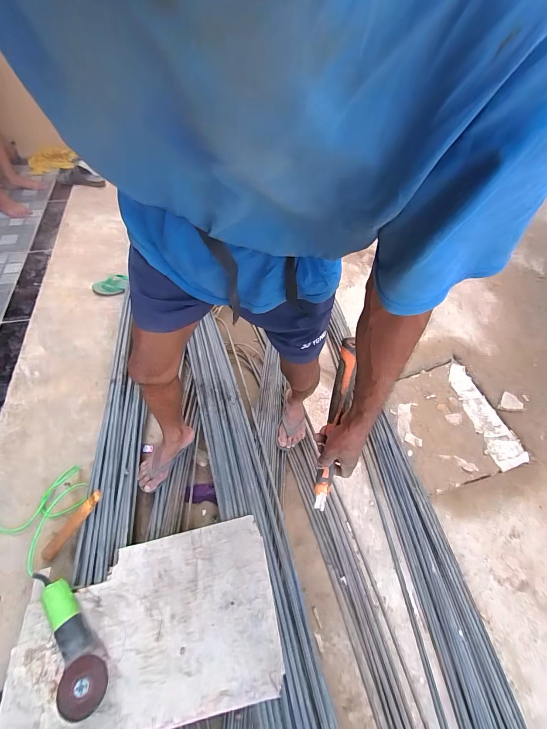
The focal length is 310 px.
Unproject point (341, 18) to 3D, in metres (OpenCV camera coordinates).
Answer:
(0.031, -0.154, 0.139)

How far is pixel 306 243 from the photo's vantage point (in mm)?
394

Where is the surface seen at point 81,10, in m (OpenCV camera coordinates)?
(-0.099, -0.183, 0.160)

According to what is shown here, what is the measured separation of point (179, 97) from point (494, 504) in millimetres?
1443

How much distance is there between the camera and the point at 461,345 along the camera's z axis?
1.552m

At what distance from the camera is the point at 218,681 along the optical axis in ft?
2.490

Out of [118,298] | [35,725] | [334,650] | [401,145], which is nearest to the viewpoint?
[401,145]

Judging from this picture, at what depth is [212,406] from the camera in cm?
113.5

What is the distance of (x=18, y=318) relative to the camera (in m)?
1.431

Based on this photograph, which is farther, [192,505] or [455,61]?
[192,505]

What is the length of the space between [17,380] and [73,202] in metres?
1.405

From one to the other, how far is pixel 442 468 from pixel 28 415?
1591 mm

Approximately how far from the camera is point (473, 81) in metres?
0.141

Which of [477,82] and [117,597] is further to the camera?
[117,597]

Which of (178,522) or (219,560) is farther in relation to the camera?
(178,522)

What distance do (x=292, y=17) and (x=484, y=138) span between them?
11.2cm

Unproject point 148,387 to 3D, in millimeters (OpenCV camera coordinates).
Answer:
(-327, 60, 809)

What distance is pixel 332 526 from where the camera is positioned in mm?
1053

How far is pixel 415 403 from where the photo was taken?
1367 mm

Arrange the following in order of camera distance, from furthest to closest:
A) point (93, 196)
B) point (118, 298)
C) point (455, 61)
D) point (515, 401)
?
point (93, 196) > point (118, 298) > point (515, 401) > point (455, 61)

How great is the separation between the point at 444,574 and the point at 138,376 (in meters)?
1.101

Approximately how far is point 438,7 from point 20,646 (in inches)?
48.84

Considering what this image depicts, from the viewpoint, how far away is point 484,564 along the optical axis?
1013mm
